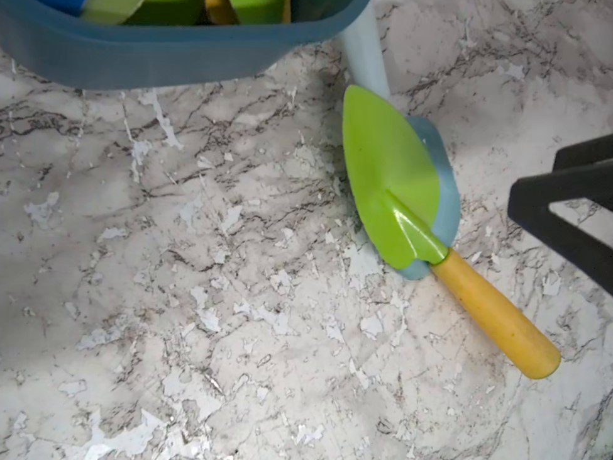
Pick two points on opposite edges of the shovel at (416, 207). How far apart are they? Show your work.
Real size ~ 16.8 cm
Edges: (349, 86), (486, 334)
Size in the image = sqrt((486 - 349)**2 + (334 - 86)**2) = 283 px
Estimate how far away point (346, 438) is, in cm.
24.0
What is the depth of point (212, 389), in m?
0.205
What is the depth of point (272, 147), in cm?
22.5
